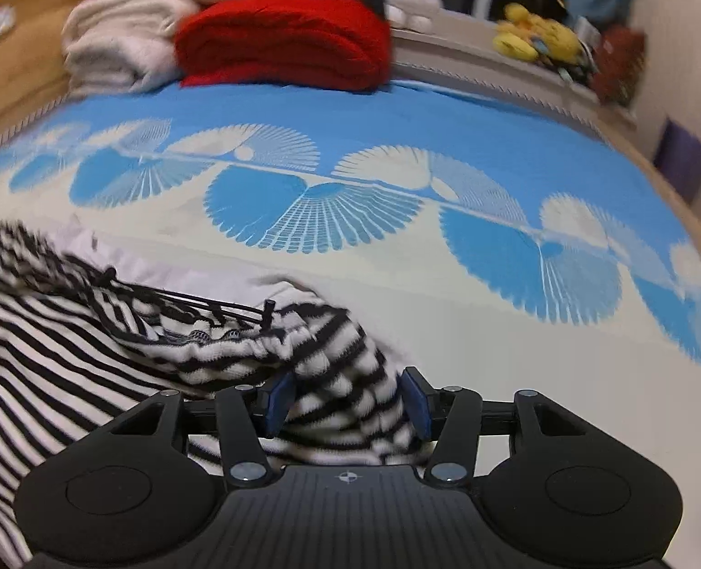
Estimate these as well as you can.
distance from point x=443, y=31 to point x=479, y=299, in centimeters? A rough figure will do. about 124 centimeters
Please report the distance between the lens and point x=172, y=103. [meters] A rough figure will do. about 0.66 meters
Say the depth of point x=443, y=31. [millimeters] about 1012 millimeters
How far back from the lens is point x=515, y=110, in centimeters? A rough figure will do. about 81 centimeters
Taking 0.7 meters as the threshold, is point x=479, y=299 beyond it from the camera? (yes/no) no
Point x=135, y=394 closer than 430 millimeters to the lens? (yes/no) yes
